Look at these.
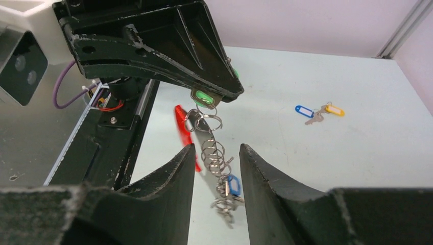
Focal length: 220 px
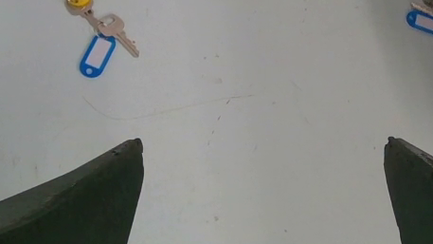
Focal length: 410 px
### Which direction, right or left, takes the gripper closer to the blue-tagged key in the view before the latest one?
right

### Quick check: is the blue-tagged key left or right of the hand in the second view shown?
left

